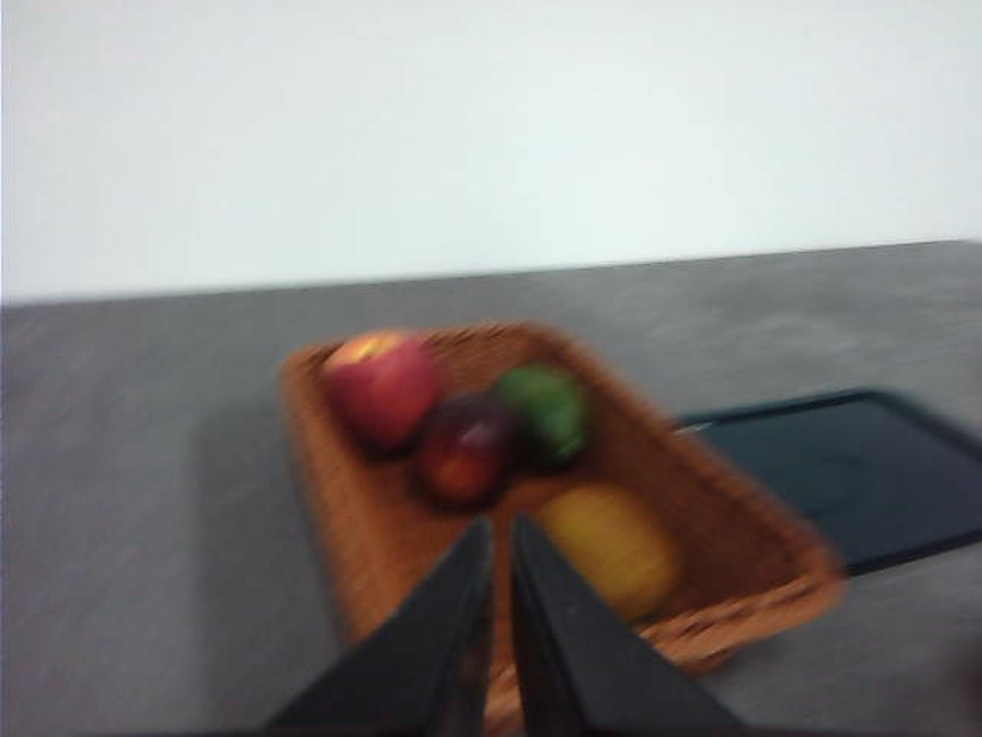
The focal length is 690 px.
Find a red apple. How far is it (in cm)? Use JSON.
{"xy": [384, 383], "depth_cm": 39.7}
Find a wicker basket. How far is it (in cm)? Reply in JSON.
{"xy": [761, 575], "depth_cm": 30.6}
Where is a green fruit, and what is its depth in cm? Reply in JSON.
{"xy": [547, 398], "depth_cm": 40.9}
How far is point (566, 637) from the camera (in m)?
0.082
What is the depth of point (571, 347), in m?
0.476
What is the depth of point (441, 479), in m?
0.367
